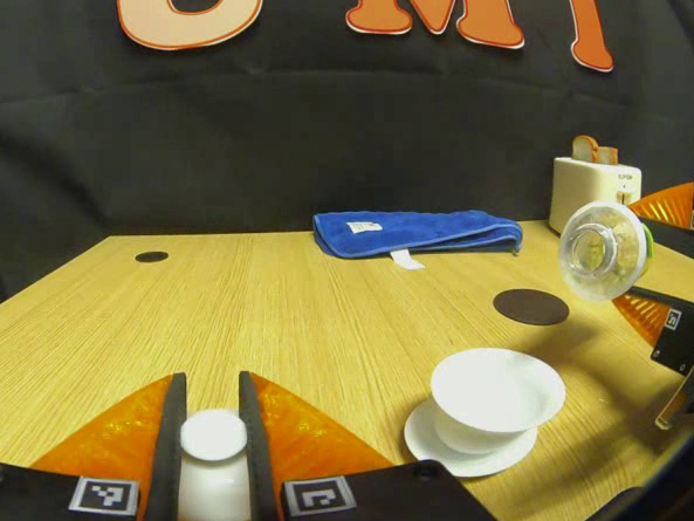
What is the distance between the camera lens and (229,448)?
0.097 meters

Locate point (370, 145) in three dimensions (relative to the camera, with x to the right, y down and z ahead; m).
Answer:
(0.052, -0.230, 0.656)

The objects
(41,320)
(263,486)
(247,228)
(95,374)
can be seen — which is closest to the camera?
(263,486)

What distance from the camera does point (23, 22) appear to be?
0.354 m

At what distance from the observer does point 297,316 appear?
0.406 metres

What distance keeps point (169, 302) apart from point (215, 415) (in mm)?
342

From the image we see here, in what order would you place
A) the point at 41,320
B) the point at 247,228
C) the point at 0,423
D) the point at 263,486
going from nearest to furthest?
the point at 263,486 < the point at 0,423 < the point at 41,320 < the point at 247,228

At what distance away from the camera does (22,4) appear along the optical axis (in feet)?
1.087

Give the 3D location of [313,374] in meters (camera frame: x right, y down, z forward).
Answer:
(-0.023, 0.108, 0.305)

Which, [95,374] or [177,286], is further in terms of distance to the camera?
[177,286]

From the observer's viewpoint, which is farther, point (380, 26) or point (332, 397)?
point (380, 26)

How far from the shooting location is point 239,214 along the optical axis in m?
0.683

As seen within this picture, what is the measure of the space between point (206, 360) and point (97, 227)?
0.507 m

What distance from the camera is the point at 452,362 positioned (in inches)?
9.05

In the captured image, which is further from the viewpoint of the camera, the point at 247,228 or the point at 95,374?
the point at 247,228

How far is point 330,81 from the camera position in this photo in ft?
1.939

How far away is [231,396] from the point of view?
0.862ft

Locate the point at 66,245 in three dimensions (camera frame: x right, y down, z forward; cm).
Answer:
(-55.1, -2.4, 59.2)

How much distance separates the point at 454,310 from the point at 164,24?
0.676 meters

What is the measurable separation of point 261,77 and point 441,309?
505 millimetres

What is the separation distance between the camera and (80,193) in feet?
1.839

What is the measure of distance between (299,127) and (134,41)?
13.82 inches

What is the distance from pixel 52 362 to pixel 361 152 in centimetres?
60.1
